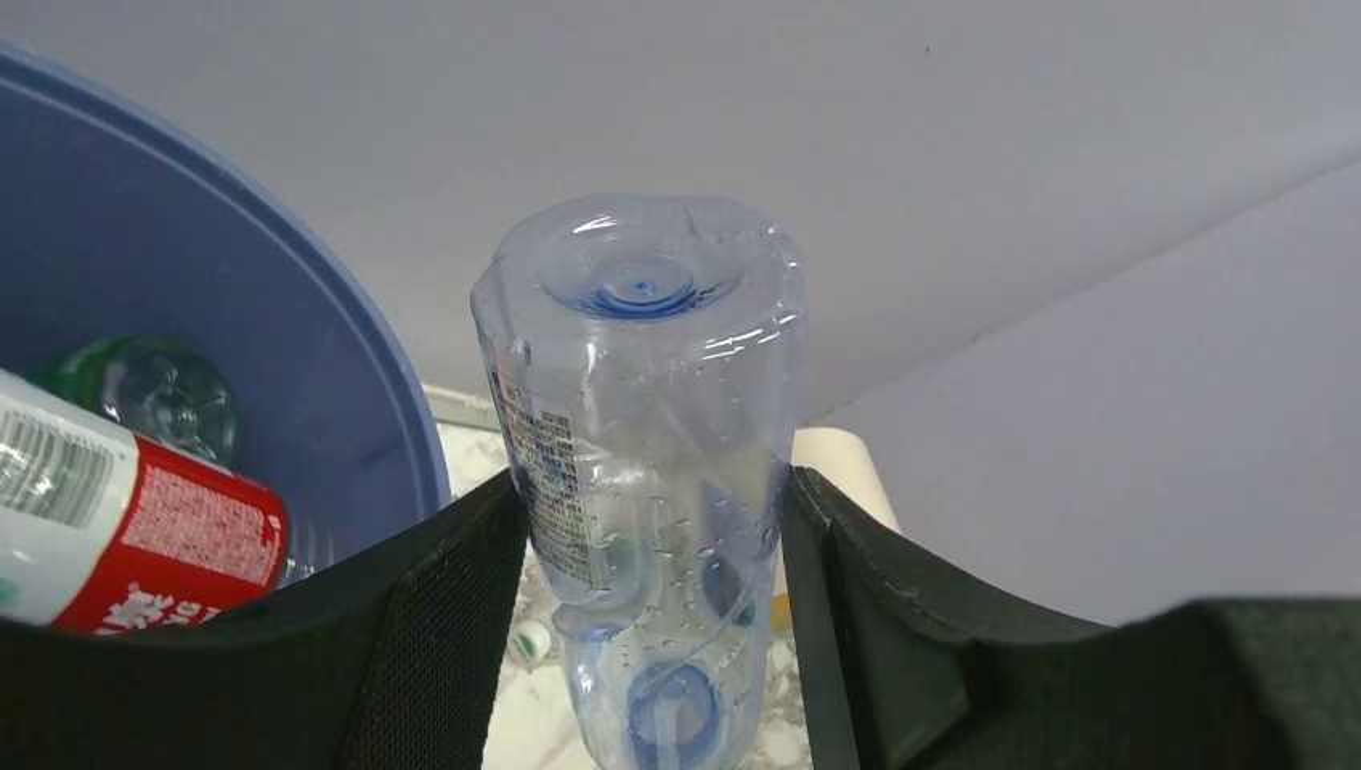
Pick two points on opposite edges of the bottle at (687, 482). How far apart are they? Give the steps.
True span ≈ 5.1 cm
Endpoints: (515, 482), (785, 482)
Span in pixels = 785 − 515 = 270 px
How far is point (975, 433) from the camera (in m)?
0.98
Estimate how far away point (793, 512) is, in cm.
13.1
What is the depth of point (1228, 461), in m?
0.82
